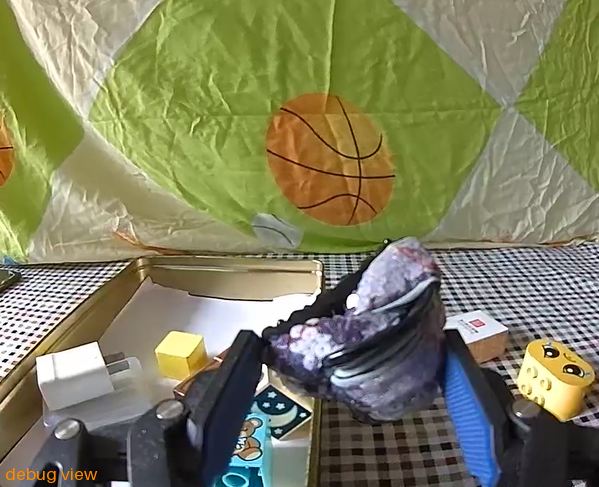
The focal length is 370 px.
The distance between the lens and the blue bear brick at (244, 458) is 14.8 centimeters.
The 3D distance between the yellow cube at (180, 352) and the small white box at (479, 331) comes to 22.7 centimeters.
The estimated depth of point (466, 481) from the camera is 15.9 centimeters.
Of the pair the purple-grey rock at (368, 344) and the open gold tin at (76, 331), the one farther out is the open gold tin.
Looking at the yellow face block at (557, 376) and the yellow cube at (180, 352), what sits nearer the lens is the yellow face block.
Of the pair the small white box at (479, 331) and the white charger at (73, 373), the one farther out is the small white box.
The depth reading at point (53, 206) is 42.7 centimeters.
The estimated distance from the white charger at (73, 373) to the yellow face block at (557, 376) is 30.2 centimeters.
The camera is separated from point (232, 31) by 36.3 centimeters.
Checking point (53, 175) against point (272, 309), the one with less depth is point (272, 309).
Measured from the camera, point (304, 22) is 36.5 centimeters away.
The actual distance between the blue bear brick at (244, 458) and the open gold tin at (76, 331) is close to 18.7 centimeters.
